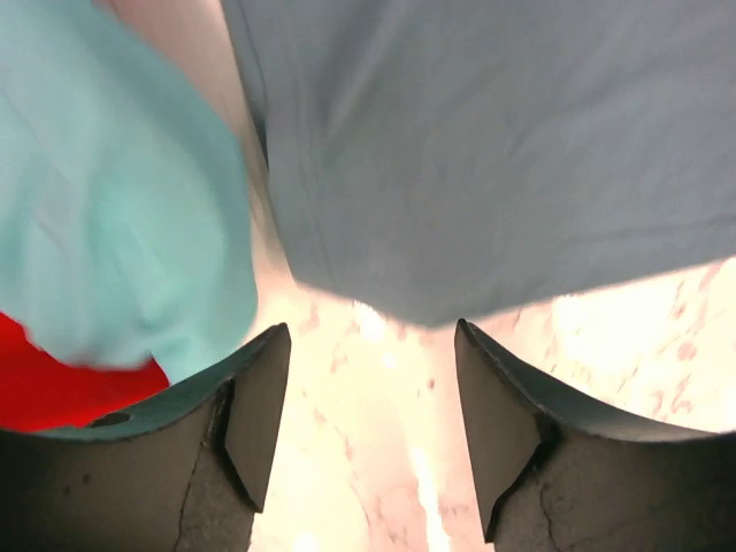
Is the camera closer to the spot at pixel (582, 140) than to the spot at pixel (406, 415)?
Yep.
Need depth of the spot at pixel (143, 78) from the camera. Measure in millimetres. Leave out the unit.
179
Need the closer of the spot at pixel (245, 87) and the spot at pixel (320, 403) to the camera.
spot at pixel (245, 87)
The spot at pixel (58, 461) and the spot at pixel (529, 314): which is further from the camera?
spot at pixel (529, 314)
Checking: how far is the spot at pixel (245, 87) from the spot at pixel (143, 78) (millimetres)? Leave out the unit.
75
The spot at pixel (58, 461) from the spot at pixel (406, 415), distance (millimetres)? Leave out the unit.
283
